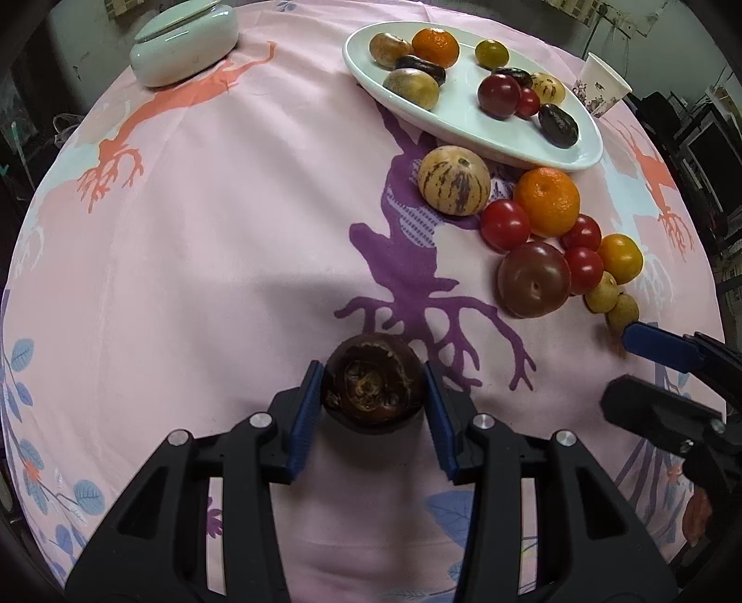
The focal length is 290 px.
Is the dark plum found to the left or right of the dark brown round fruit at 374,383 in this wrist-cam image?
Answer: Right.
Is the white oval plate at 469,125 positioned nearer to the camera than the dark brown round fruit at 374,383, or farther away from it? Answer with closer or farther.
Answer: Farther.
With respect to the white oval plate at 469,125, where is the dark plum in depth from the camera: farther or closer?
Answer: Closer.
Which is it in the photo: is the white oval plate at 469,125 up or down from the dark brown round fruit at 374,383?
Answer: Up.
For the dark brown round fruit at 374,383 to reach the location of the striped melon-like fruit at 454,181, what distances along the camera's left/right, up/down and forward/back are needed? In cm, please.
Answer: 4.1 cm to the right / 9.1 cm up / 2.9 cm forward.
